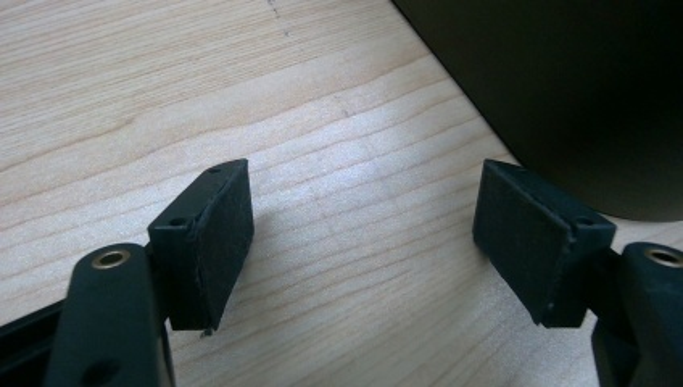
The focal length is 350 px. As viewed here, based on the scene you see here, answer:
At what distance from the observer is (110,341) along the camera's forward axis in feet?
0.15

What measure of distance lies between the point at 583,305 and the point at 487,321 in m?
0.03

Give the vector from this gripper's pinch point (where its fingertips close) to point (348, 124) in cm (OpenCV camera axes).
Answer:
(-0.7, -2.6, 1.0)

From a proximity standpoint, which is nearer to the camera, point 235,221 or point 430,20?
point 235,221

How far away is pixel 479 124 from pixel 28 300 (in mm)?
147

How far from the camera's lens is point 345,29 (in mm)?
142

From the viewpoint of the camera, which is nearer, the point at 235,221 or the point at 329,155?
the point at 235,221

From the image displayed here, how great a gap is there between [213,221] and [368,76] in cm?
8.6

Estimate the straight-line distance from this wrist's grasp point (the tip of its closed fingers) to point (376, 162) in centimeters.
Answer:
1.3

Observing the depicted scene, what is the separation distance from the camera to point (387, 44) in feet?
0.46

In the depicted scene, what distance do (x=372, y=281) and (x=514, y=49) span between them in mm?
76

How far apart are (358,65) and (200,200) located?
0.09 m

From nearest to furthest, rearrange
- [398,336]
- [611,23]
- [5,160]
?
[611,23], [398,336], [5,160]

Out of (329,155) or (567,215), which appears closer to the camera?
(567,215)

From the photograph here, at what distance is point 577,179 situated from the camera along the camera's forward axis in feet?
0.33

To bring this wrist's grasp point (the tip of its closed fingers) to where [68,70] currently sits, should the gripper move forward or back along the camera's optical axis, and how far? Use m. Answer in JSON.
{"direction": "forward", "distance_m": 0.019}

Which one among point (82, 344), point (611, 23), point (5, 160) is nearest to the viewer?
point (82, 344)

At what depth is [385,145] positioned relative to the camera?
11.8 cm

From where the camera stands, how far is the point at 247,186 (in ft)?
0.30

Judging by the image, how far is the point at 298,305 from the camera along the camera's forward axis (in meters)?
0.10

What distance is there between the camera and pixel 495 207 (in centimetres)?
8.4

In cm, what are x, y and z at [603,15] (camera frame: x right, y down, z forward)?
(5.5, -3.7, 7.3)

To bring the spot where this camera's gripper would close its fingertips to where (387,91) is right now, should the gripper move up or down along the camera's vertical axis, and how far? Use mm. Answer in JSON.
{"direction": "up", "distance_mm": 40}

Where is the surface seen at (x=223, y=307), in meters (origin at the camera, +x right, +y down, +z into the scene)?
(-0.025, 0.024, 0.074)

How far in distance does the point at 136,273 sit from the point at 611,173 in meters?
0.11

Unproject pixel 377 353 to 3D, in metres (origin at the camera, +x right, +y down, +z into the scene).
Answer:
(0.009, 0.042, 0.091)

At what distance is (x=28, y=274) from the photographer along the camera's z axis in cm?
9.8
